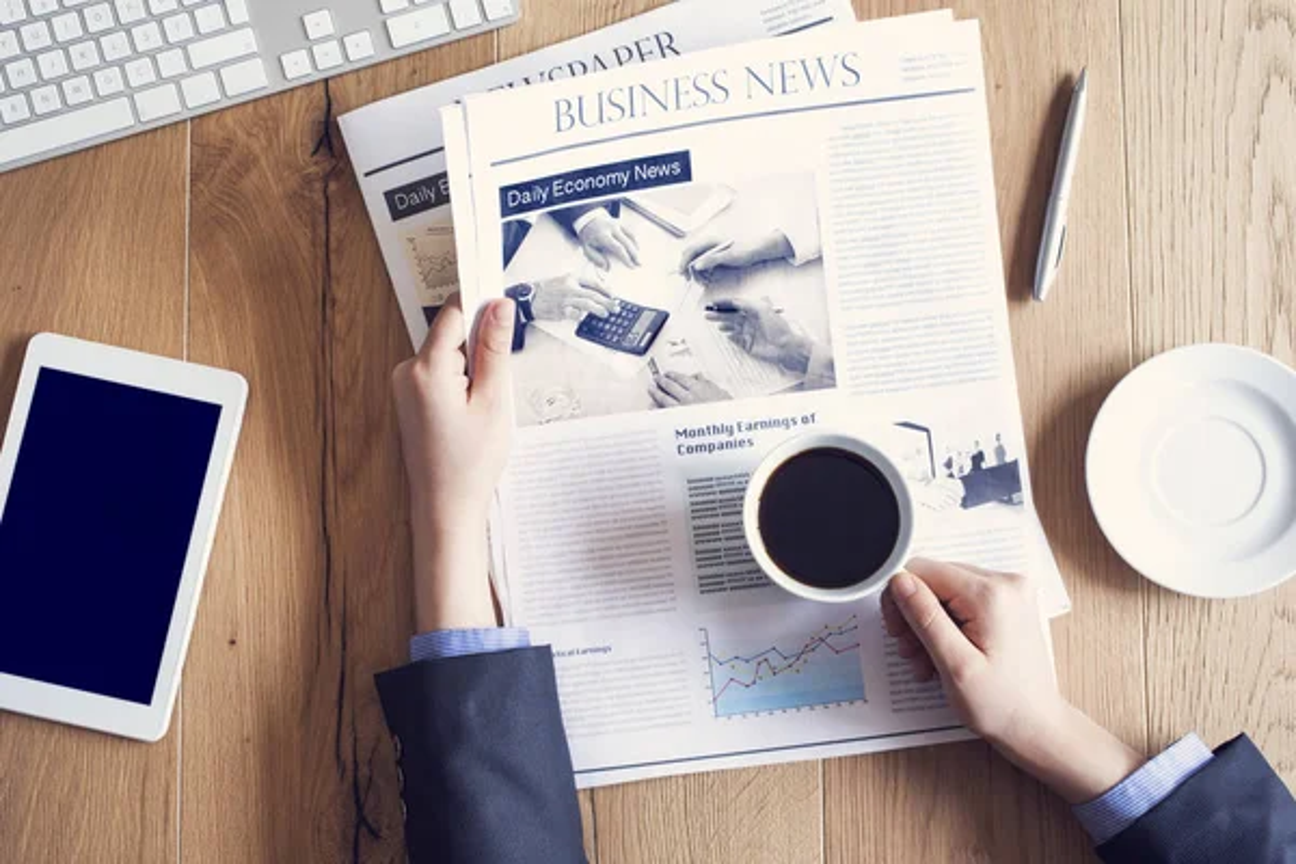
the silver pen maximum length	13.0 cm
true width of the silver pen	1.1 cm
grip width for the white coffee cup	8.8 cm
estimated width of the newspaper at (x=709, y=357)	30.8 cm
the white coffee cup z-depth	92.9 cm
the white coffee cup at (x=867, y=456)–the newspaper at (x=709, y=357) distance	12.1 cm
